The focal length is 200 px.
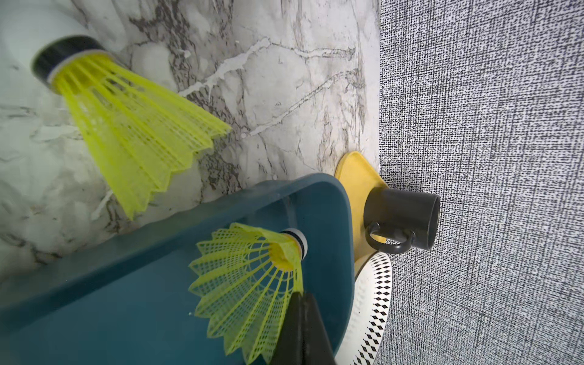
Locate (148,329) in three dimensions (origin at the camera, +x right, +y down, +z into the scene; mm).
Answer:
(-91, 82, 124)

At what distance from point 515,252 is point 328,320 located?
34.9cm

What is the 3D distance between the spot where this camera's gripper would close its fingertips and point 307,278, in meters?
0.135

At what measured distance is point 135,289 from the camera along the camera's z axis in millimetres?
117

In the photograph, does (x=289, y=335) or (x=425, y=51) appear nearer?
(x=289, y=335)

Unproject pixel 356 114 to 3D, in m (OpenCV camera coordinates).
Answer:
(0.085, -0.096, 0.292)

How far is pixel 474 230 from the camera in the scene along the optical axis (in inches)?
14.22

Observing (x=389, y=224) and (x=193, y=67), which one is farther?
(x=389, y=224)

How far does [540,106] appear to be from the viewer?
11.01 inches

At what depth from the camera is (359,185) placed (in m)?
0.308

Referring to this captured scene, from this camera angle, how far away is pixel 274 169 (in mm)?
190

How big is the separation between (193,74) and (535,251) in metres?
0.499

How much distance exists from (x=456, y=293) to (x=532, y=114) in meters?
0.309

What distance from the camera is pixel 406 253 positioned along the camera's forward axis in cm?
43.0

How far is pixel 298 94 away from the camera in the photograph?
0.203 metres

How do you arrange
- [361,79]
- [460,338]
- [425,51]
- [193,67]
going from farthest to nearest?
[460,338] > [425,51] > [361,79] > [193,67]

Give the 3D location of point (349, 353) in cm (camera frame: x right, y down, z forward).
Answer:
(8.2, 24.6, 32.0)

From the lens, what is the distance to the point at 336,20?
0.236 metres

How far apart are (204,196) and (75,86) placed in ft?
0.270

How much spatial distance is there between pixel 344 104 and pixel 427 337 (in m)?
0.505

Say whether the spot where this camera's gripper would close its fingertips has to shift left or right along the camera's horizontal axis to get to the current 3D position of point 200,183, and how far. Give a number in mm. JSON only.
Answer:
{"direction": "left", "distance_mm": 68}

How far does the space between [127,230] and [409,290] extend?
51.6 centimetres

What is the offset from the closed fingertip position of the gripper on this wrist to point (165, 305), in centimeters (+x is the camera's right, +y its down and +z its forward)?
(-8.5, 2.1, 3.5)

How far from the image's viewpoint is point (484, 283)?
36.3cm

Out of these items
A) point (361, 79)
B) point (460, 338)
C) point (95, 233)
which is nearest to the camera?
point (95, 233)

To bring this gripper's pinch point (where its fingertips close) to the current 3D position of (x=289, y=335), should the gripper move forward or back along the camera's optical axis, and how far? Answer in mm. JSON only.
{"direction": "back", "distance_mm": 28}

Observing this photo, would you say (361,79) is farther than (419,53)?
No
